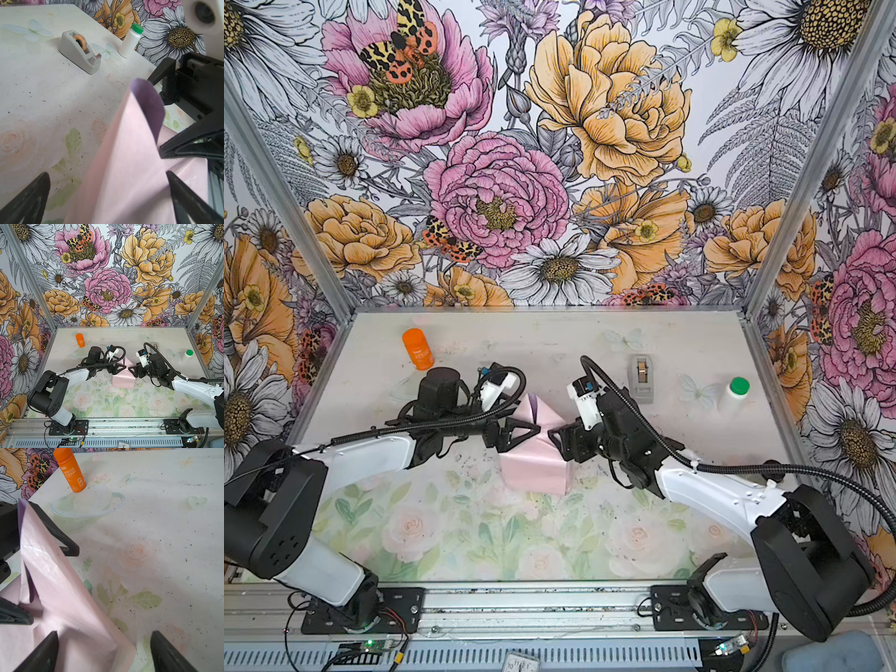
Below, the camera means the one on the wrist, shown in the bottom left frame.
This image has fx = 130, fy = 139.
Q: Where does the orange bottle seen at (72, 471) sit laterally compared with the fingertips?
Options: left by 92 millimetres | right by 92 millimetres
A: left by 92 millimetres
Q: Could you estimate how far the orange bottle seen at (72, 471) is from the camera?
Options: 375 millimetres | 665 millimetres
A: 375 millimetres
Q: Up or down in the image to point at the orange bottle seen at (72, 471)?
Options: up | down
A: up
